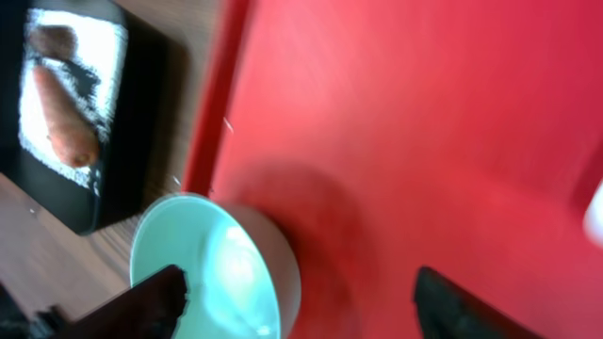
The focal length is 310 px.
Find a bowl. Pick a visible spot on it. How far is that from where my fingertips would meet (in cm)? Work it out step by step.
Where the fingertips would meet: pixel (297, 280), depth ≈ 9.5 cm
Bowl: pixel (220, 241), depth ≈ 21.9 cm
Ahead = object depth - fingertip depth = 21.9 - 9.5 = 12.4 cm
Right of the fingertips ≈ -5.5 cm
Down from the fingertips ≈ 1.7 cm
Distance = √(ahead² + right² + down²) = √(12.4² + (-5.5)² + 1.7²) = 13.7 cm
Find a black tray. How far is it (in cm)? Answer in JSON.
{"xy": [99, 215], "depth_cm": 23.6}
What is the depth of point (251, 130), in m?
0.20
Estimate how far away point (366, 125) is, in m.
0.17
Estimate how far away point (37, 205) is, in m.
0.37
